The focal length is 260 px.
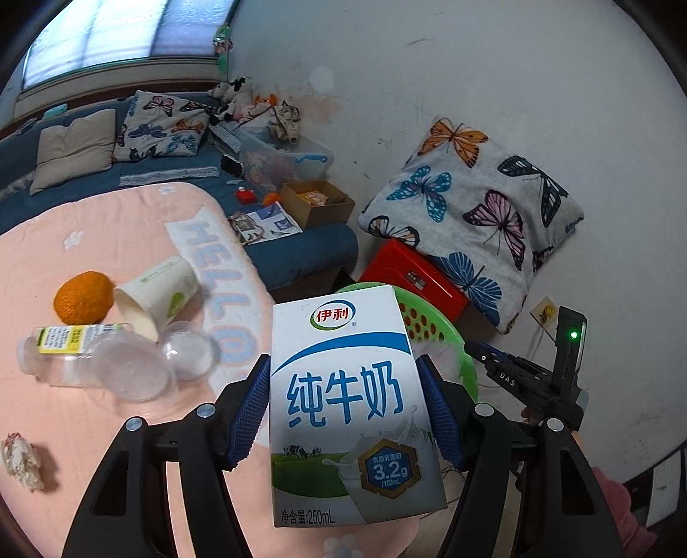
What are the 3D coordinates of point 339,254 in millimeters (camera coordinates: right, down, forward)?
(-14, -153, 1073)

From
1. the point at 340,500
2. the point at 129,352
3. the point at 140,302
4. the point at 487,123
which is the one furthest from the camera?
the point at 487,123

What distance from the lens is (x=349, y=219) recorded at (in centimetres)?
117.5

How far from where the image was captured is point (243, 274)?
1.155ft

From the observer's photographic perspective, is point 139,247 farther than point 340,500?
Yes

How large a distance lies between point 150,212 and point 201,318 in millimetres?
259

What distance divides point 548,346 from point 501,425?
3.171 ft

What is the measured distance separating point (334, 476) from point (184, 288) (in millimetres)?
249

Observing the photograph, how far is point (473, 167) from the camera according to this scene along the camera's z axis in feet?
1.98

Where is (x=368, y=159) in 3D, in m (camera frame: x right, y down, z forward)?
(0.106, -0.563, 1.019)

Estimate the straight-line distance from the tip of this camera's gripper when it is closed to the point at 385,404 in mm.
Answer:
44

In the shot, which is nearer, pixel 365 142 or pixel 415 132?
pixel 415 132

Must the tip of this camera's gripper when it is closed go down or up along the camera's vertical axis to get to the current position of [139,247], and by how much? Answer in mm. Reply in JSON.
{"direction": "up", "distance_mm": 102}

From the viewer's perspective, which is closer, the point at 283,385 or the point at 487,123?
the point at 283,385

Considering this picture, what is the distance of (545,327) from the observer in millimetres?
720

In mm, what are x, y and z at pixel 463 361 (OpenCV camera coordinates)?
(203, 119, 404)

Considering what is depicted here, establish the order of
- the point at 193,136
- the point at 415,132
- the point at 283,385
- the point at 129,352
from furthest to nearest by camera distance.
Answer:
the point at 193,136
the point at 415,132
the point at 129,352
the point at 283,385

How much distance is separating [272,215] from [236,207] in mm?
159

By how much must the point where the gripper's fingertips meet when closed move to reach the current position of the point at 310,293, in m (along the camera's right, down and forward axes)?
(-0.136, -0.028, 0.971)

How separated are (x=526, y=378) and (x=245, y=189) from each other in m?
1.21

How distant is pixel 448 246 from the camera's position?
0.65 meters

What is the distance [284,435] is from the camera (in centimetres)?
8.6

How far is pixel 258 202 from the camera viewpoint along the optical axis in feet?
3.45

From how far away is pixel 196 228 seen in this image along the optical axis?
1.246ft

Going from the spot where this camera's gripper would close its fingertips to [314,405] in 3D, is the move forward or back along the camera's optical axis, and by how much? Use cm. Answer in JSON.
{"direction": "back", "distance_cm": 3.8}

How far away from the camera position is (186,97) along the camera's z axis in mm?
1178

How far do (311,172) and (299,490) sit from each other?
47.41 inches
